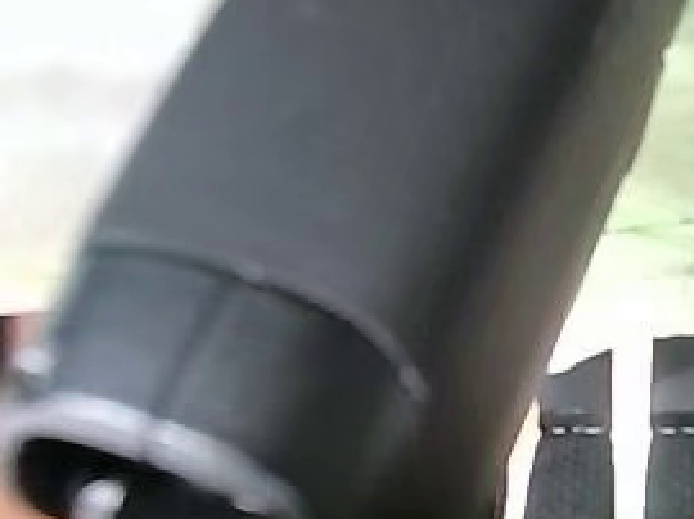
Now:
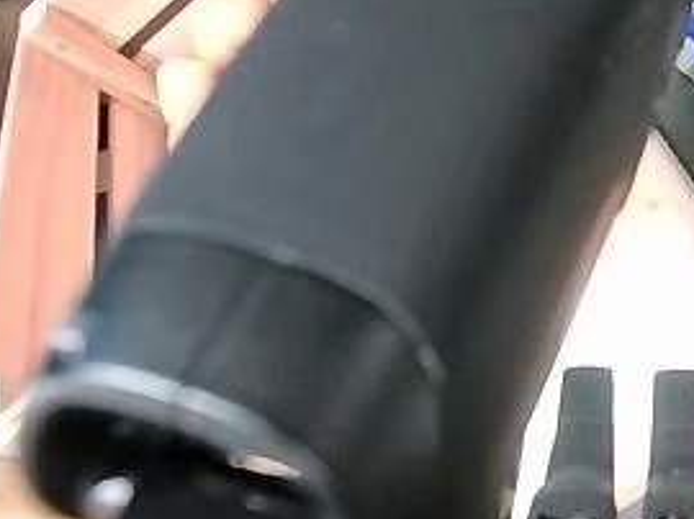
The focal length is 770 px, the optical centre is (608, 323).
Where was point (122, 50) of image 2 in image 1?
hidden
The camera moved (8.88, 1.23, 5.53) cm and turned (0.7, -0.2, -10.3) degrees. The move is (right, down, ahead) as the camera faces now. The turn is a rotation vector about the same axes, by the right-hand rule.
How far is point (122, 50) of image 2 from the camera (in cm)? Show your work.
Match in image 1: hidden, so can't triangulate
Depth by eye ≈ 64.8 cm
